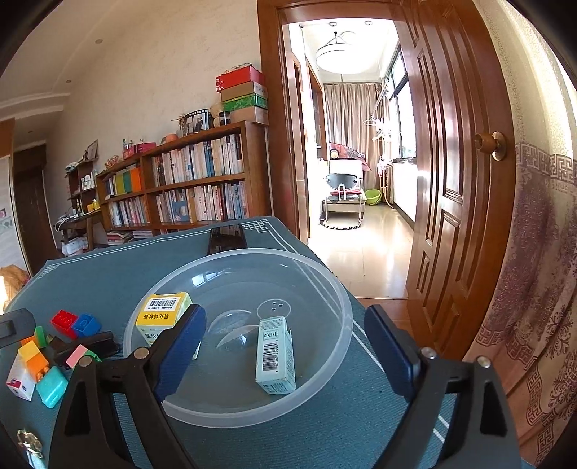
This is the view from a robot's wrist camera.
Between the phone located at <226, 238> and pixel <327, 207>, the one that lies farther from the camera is pixel <327, 207>.
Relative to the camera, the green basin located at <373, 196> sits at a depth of 392 centimeters.
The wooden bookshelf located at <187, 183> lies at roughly 114 centimeters from the camera.
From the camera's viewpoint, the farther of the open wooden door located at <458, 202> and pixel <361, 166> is pixel <361, 166>.
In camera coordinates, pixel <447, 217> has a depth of 67 centimeters.
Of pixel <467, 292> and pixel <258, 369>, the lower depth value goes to pixel <258, 369>.
